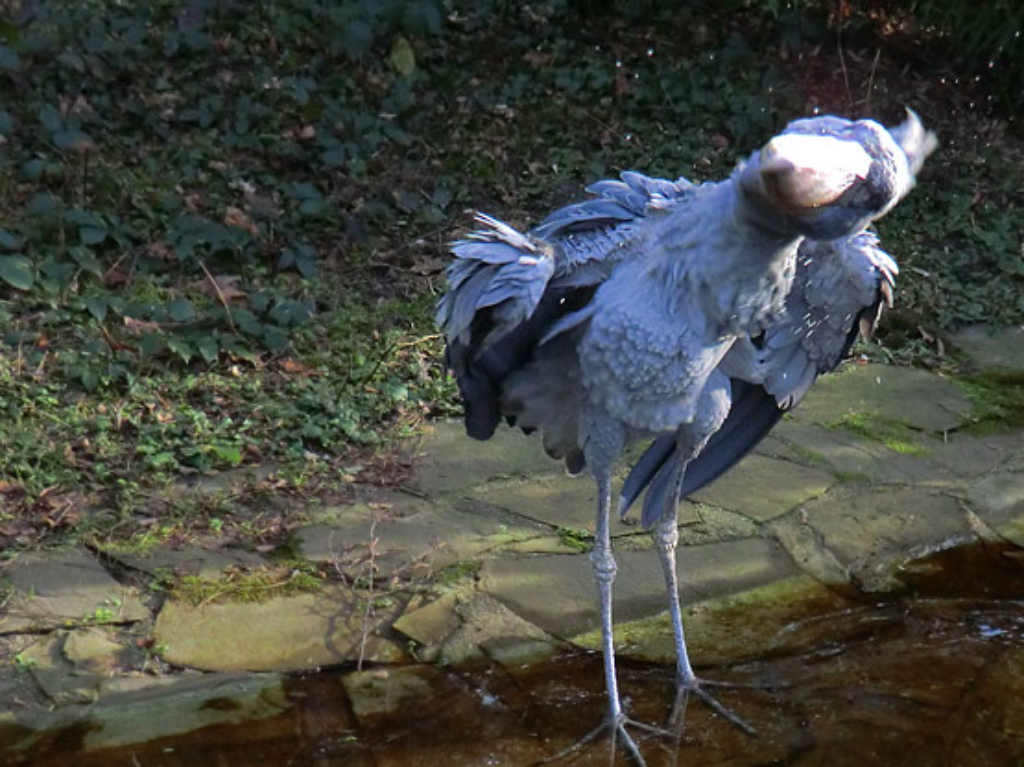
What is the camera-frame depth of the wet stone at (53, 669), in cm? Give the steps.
Opposite edges: (36, 637), (89, 702)
Real span parallel to the image plane ≈ 18.8 cm
Apparent span = sqrt((89 - 36)^2 + (702 - 637)^2) = 84 px
Focal length ≈ 1570 px
Distance = focal length * real span / apparent span = 1570 * 18.8 / 84 = 351.4 cm
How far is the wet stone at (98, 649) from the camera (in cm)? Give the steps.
Opposite edges: (61, 647), (127, 647)
Real span parallel to the image plane ≈ 15.2 cm
Apparent span = 127 - 61 = 66 px
Distance = focal length * real span / apparent span = 1570 * 15.2 / 66 = 361.6 cm
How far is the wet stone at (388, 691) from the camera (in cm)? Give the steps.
Opposite edges: (346, 697), (433, 678)
Real span parallel to the image plane ≈ 20.5 cm
Apparent span = sqrt((433 - 346)^2 + (697 - 678)^2) = 89 px
Distance = focal length * real span / apparent span = 1570 * 20.5 / 89 = 361.6 cm
